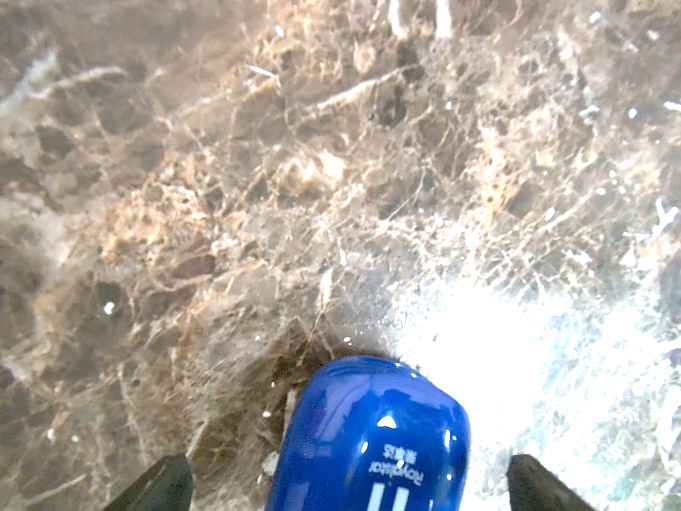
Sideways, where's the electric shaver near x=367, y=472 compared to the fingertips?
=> Right by 0.006 m.
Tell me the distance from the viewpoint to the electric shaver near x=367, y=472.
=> 0.086 m.
